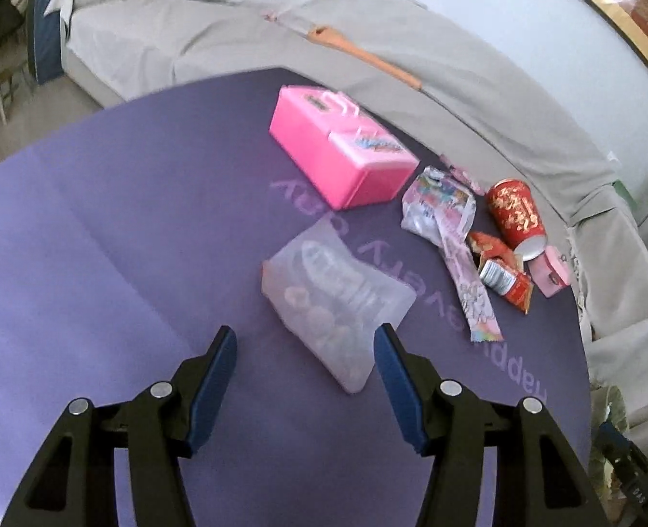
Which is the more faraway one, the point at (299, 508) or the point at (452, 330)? point at (452, 330)
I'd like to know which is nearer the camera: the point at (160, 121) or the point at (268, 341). point at (268, 341)
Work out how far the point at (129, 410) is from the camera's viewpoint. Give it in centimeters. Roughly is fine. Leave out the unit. 6
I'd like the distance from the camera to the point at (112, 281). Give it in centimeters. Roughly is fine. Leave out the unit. 11
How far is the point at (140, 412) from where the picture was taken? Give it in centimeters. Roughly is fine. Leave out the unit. 6
